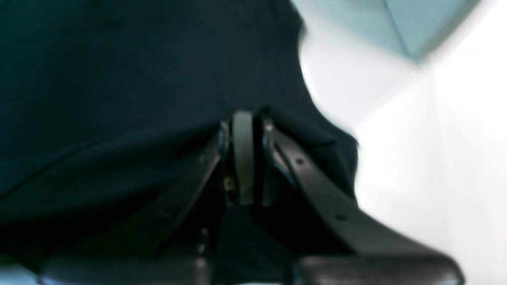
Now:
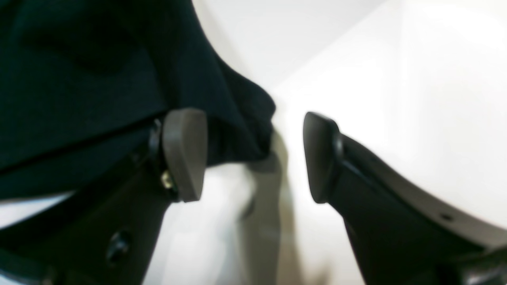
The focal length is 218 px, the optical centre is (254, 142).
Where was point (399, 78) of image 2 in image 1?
[428, 112]
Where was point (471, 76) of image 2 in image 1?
[475, 112]
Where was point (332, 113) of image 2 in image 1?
[387, 133]
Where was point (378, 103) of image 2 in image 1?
[416, 127]
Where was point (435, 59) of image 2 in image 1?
[450, 101]
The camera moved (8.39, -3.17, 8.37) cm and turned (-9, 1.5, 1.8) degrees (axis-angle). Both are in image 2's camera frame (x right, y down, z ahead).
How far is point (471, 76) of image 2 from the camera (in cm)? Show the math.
Same point in image 1: (475, 112)
Lens distortion: small
Without the rotation = (475, 112) rotated by (9, -1.5, -1.8) degrees = (470, 70)
Parallax in y = 70 - 76 = -6 px, too small to triangulate
Depth by eye ~ 16.3 cm
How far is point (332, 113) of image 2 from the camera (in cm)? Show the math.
Same point in image 1: (387, 133)
Lens distortion: small
Without the rotation = (387, 133) rotated by (9, -1.5, -1.8) degrees = (381, 94)
Parallax in x = 381 - 332 = 49 px
Pixels from centre = 381 - 254 = 127 px
Depth = (focal length * move right - pixels from centre * move ahead) / parallax = (218 * 8.39 - 127 * 8.37) / 49 = (1829.02 - 1062.99) / 49 = 766.03 / 49 = 15.6 cm
